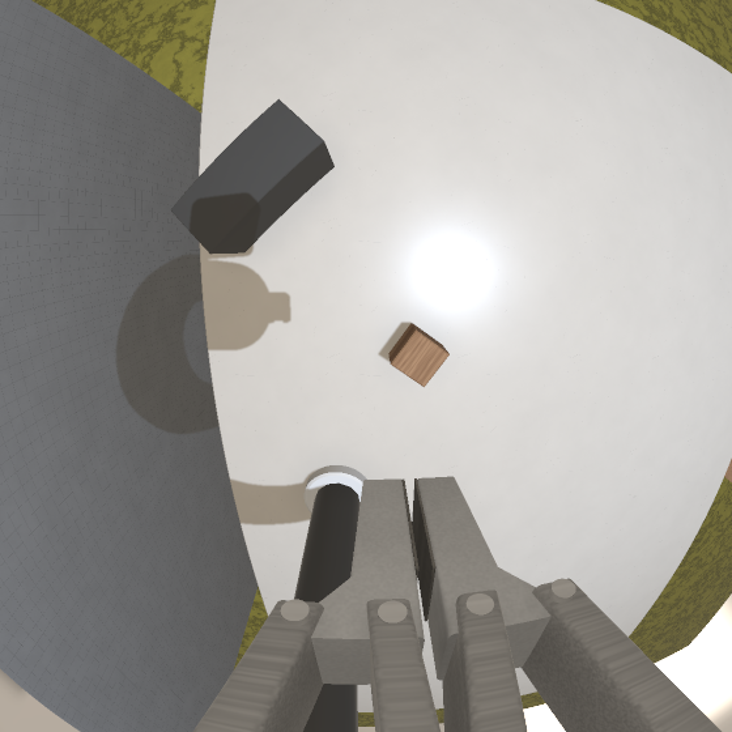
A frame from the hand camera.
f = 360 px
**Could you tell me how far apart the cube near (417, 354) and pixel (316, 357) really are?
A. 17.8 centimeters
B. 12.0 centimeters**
B. 12.0 centimeters

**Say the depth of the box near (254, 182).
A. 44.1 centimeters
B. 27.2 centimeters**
B. 27.2 centimeters

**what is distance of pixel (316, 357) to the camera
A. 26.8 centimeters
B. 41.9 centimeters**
B. 41.9 centimeters

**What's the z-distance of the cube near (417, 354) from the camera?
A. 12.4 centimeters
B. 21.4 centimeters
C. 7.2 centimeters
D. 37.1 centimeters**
D. 37.1 centimeters

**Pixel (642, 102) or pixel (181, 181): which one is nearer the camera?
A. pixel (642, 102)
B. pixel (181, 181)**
A. pixel (642, 102)

